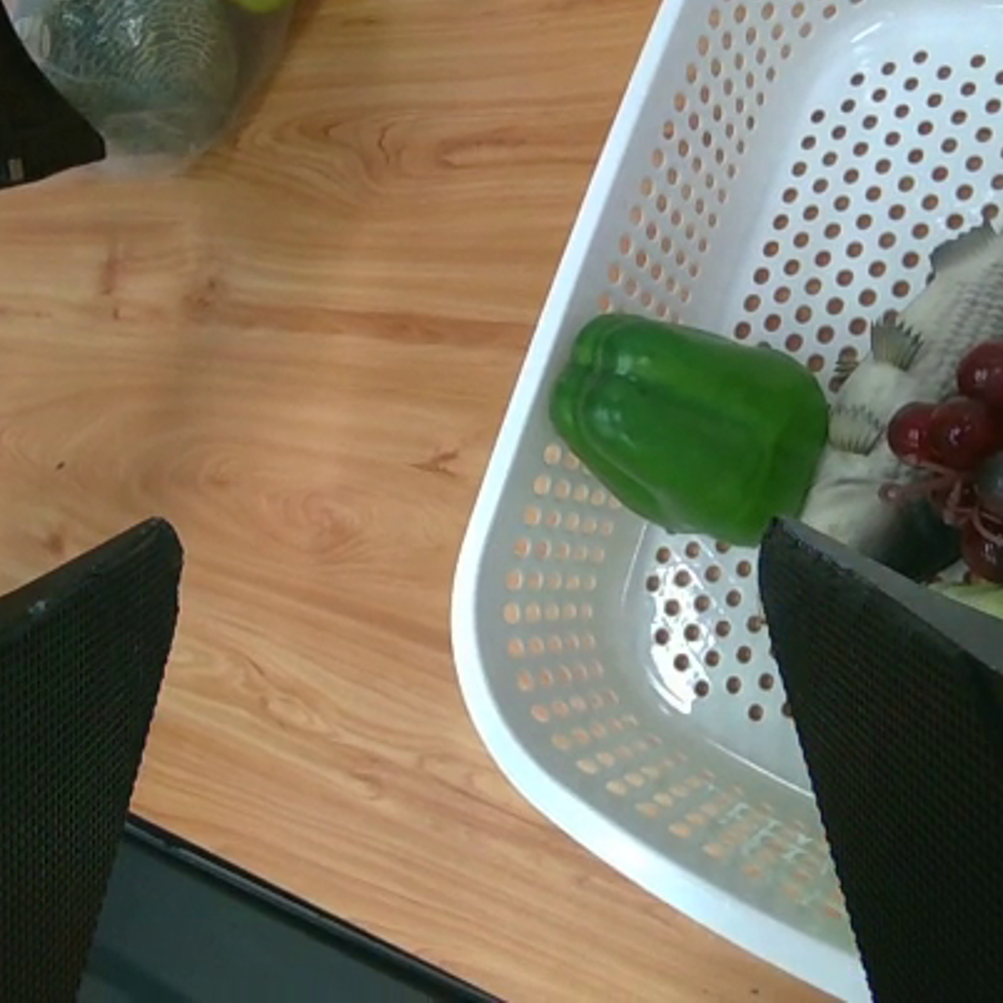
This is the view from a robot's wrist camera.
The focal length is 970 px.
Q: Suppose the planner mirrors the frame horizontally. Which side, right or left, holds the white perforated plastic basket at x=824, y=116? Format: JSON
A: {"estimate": "left"}
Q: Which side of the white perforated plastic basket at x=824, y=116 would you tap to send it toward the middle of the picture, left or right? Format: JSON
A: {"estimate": "right"}
